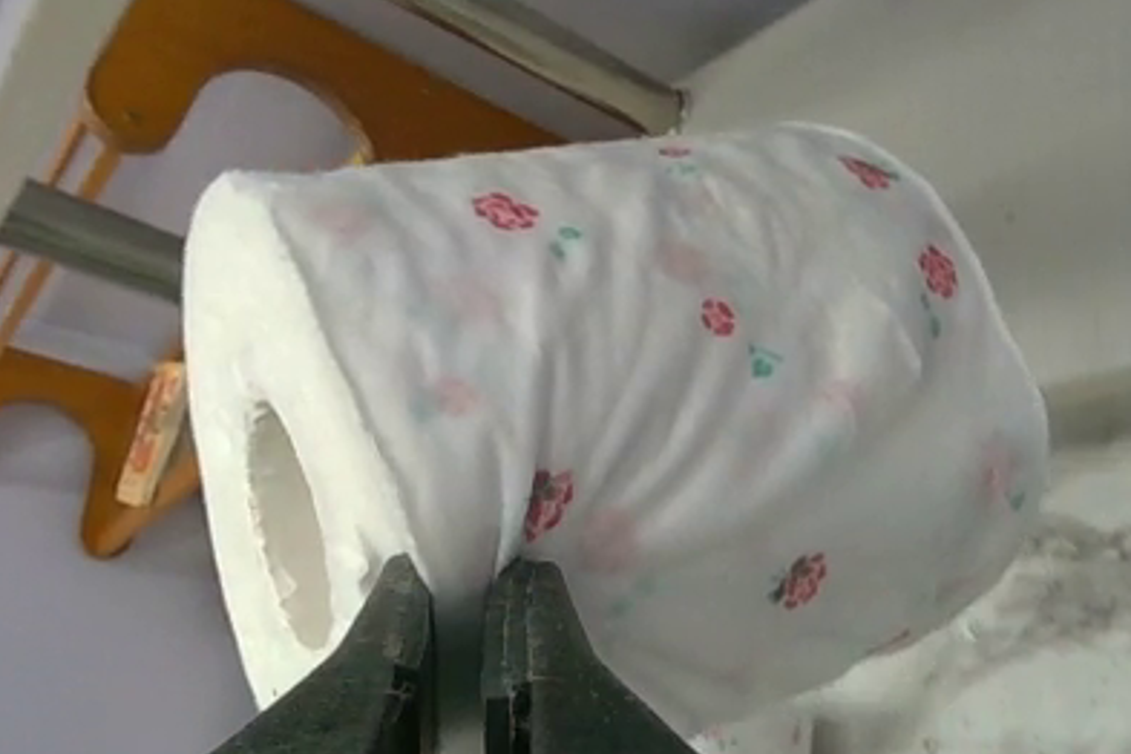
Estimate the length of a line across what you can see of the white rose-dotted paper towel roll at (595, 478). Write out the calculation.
Real size: about 14.6 cm
Opposite edges: (208, 513), (1045, 439)
Size in pixels = sqrt((1045 - 208)^2 + (513 - 439)^2) = 840 px
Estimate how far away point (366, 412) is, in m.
0.140
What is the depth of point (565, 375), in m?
0.147
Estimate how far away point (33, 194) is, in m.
0.356
